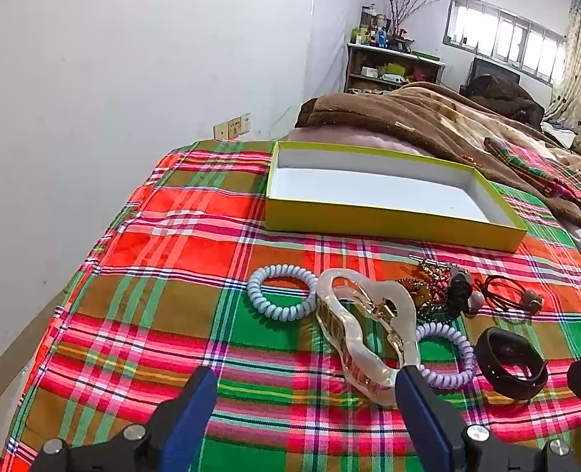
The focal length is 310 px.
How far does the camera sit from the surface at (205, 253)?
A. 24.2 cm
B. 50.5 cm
A
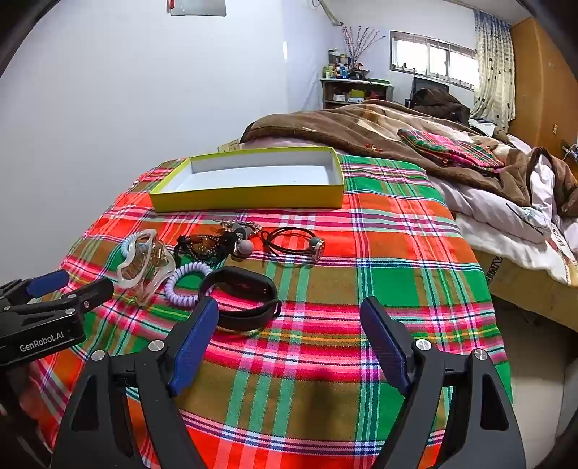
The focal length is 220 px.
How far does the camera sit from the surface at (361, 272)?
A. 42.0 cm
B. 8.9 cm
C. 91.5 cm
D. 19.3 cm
D
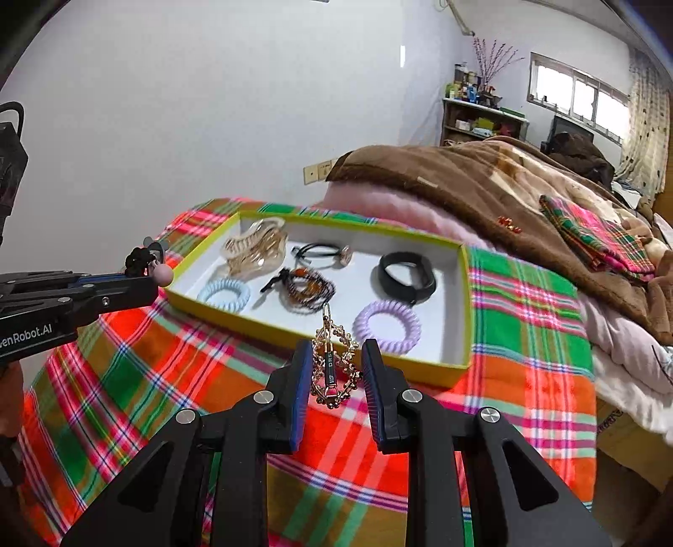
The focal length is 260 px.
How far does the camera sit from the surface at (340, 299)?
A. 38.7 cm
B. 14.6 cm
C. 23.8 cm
C
